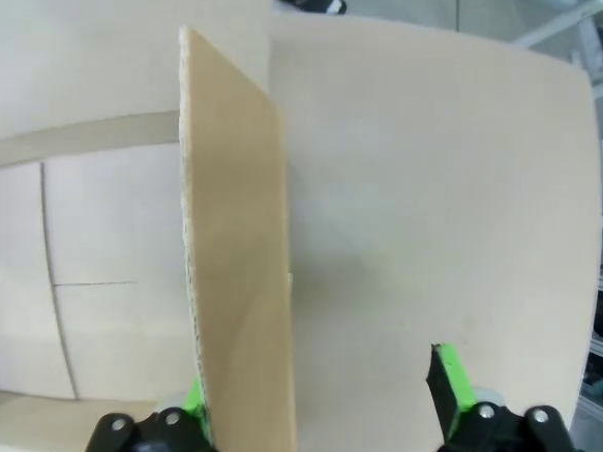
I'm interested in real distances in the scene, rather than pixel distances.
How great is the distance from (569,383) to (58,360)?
624mm

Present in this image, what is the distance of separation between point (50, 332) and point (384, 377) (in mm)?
348

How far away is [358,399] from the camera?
0.348 metres

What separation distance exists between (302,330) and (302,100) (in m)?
0.214

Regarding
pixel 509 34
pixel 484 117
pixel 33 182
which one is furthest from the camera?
pixel 509 34

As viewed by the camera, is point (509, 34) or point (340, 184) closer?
point (340, 184)

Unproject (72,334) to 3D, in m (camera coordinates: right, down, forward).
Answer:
(-0.230, 0.106, 0.315)

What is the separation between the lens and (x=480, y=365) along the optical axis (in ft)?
1.184

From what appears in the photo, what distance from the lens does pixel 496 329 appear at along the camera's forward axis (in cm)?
36.2

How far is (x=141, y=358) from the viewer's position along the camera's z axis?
1.060 feet

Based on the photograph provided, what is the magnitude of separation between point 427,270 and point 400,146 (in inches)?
4.88

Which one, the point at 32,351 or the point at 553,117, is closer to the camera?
the point at 32,351

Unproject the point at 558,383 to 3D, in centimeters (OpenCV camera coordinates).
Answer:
(33.7, 20.4, 37.6)

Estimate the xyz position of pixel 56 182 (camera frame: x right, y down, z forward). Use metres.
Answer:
(-0.239, -0.044, 0.307)

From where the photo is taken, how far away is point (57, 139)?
234mm

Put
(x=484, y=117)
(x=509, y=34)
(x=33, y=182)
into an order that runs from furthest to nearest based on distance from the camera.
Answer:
(x=509, y=34) → (x=484, y=117) → (x=33, y=182)

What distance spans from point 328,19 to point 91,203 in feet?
0.948

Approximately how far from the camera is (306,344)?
341mm

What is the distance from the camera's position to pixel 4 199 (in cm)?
30.0

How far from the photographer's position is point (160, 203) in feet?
1.050

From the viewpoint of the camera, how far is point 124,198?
0.316 metres

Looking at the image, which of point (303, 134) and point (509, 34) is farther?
point (509, 34)

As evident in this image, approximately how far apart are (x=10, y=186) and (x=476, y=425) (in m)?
0.421
